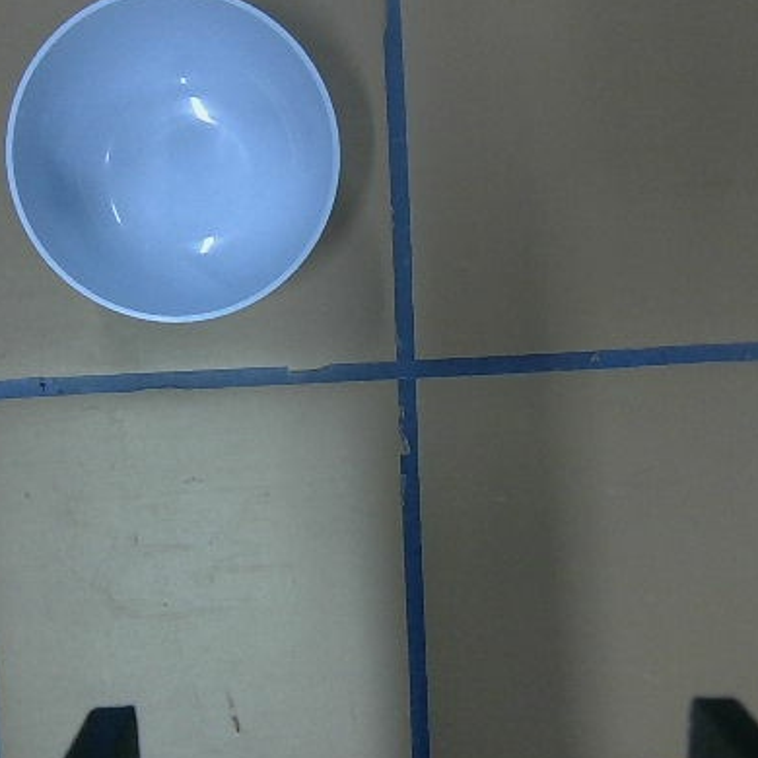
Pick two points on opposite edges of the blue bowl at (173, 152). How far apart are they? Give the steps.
Actual size ≈ 15.1 cm
Opposite edges: (6, 153), (341, 153)
Size in pixels = 341 − 6 = 335 px
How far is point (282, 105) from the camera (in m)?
0.441
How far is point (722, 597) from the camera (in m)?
0.503
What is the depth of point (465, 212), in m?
0.480
